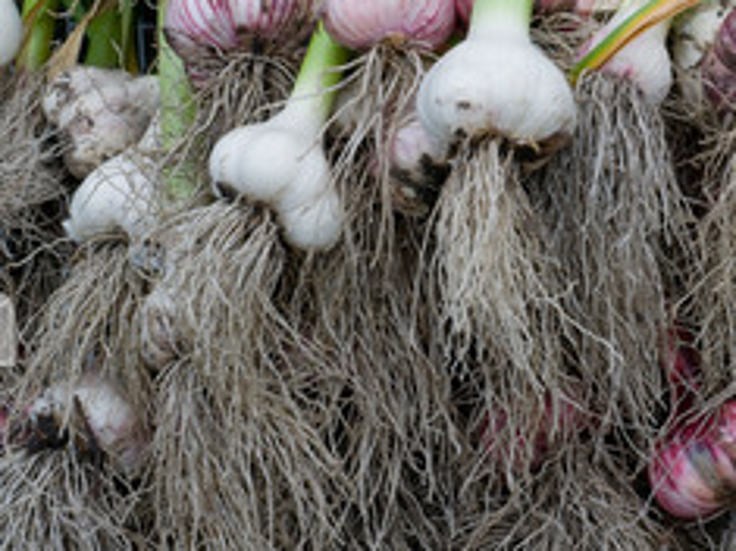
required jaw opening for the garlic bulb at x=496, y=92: 0.05m
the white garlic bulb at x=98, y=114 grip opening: 0.04m
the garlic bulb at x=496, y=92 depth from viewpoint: 0.77m
